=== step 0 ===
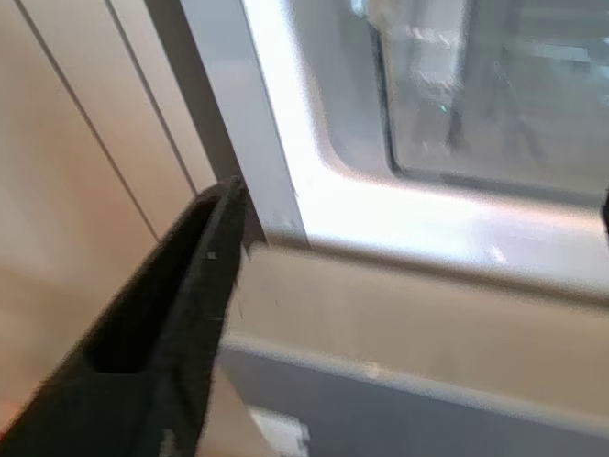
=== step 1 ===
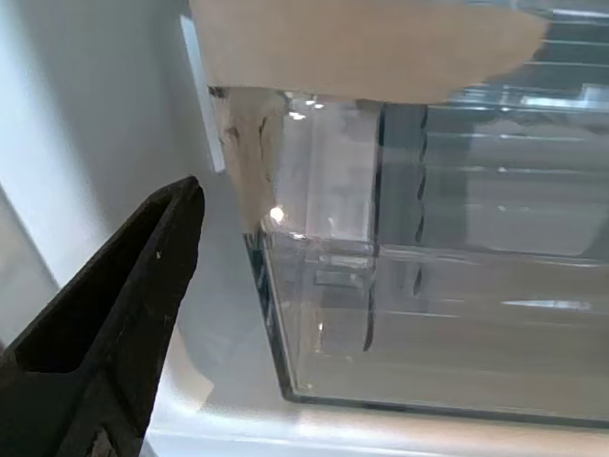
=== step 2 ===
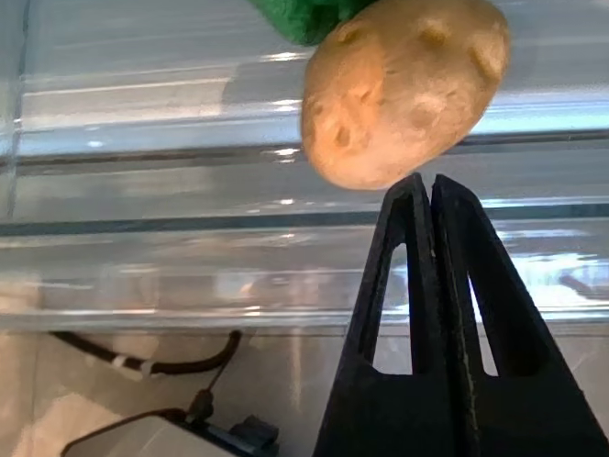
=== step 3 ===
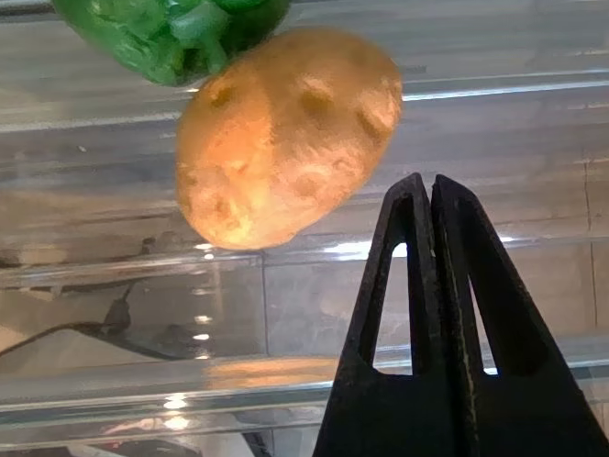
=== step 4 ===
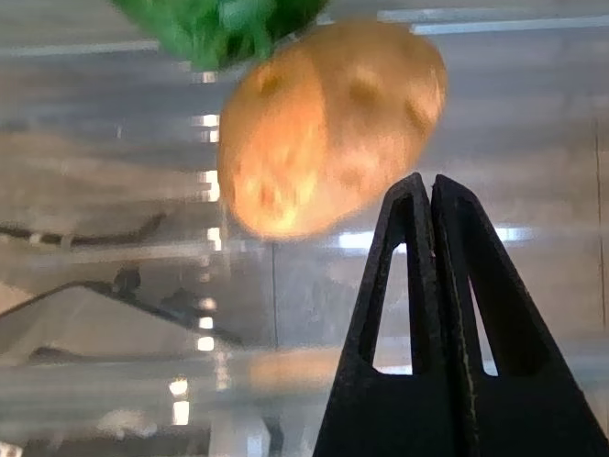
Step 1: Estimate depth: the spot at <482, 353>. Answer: Roughly 19.0 cm from the viewpoint.
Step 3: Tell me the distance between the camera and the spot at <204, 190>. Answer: The depth is 19.3 cm.
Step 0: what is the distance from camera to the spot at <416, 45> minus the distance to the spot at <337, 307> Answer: Roughly -5.1 cm.
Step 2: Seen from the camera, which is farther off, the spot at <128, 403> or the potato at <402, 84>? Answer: Farther: the spot at <128, 403>
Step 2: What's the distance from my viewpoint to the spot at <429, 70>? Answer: 21.6 cm, roughly.
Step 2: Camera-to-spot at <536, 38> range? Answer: It's 27.1 cm away.
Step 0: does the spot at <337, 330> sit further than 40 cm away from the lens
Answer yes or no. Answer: No.
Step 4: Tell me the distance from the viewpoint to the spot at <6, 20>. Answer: Around 33.6 cm.
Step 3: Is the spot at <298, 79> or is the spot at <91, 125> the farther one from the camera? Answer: The spot at <91, 125> is farther.
